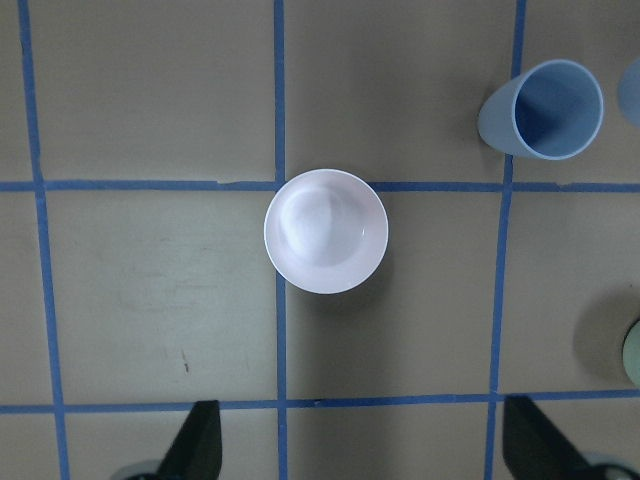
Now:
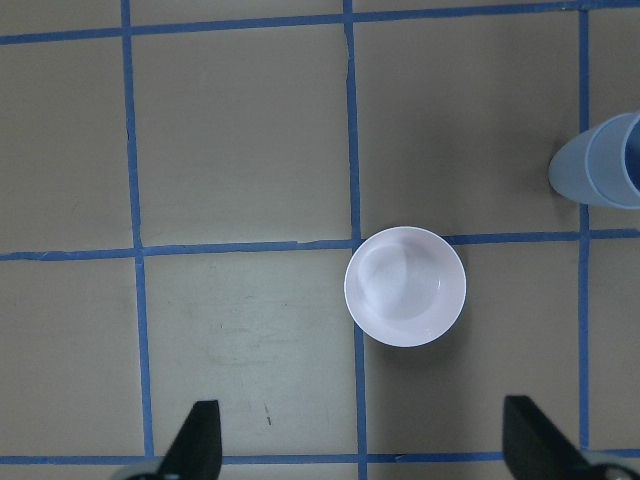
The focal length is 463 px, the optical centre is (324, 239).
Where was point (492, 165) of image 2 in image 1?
[423, 110]
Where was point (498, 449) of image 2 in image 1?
[416, 393]
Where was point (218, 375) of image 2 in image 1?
[131, 320]
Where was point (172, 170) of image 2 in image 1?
[76, 96]
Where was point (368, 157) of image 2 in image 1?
[295, 94]
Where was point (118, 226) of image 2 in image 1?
[15, 157]
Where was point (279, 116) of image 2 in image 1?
[199, 42]
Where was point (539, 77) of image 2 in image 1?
[475, 19]
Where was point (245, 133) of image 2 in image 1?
[160, 59]
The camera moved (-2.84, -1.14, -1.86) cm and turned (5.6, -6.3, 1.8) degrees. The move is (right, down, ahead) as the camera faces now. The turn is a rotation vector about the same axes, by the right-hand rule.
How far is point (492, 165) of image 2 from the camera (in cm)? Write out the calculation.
In image 1: (423, 110)
Lens distortion: small
Without the rotation = (423, 110) rotated by (-5.6, 6.3, -1.8) degrees = (471, 151)
Parallax in x = 471 - 492 = -21 px
Pixels from centre = 471 - 324 = 147 px
Depth = (focal length × move right - pixels from centre × move ahead) / parallax = (463 × (-2.84) - 147 × (-1.86)) / (-21) = (-1314.92 - (-273.42)) / (-21) = -1041.5 / (-21) = 49.6 cm
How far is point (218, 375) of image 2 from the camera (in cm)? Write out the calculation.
In image 1: (131, 320)
Lens distortion: small
Without the rotation = (131, 320) rotated by (-5.6, 6.3, -1.8) degrees = (188, 369)
Parallax in x = 188 - 218 = -30 px
Pixels from centre = 188 - 324 = -136 px
Depth = (focal length × move right - pixels from centre × move ahead) / parallax = (463 × (-2.84) - (-136) × (-1.86)) / (-30) = (-1314.92 - 252.96) / (-30) = -1567.88 / (-30) = 52.3 cm
